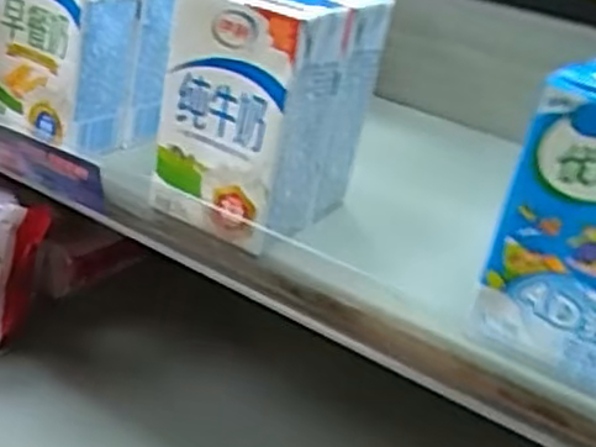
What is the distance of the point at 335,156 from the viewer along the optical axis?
1.411ft

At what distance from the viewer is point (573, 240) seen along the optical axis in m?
0.328

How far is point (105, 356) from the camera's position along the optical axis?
590mm

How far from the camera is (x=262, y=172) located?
14.76 inches

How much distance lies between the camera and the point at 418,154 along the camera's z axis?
0.574 m

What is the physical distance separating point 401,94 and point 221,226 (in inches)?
10.90

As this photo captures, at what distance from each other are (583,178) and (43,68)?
25.9 cm

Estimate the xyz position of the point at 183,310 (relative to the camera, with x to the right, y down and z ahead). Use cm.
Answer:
(-8.4, 6.4, 64.1)

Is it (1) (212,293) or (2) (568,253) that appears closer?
(2) (568,253)

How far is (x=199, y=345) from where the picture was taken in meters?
0.606

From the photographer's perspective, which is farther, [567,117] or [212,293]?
[212,293]

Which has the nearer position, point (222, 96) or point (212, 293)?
point (222, 96)

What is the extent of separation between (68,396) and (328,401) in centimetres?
16.9

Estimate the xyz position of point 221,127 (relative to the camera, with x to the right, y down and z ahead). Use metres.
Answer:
(-0.034, -0.042, 0.383)

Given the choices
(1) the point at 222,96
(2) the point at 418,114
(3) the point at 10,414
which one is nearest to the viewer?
(1) the point at 222,96

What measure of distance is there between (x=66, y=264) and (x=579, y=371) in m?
0.379

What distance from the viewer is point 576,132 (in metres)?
0.316

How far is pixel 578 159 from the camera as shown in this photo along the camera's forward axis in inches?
12.57

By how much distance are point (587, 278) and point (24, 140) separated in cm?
27.7

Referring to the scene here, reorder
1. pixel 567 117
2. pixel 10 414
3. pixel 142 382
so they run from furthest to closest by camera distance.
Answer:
pixel 142 382 → pixel 10 414 → pixel 567 117

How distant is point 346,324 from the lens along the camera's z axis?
37.9 cm

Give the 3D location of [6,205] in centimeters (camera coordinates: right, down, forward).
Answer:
(-18.3, -1.1, 53.9)
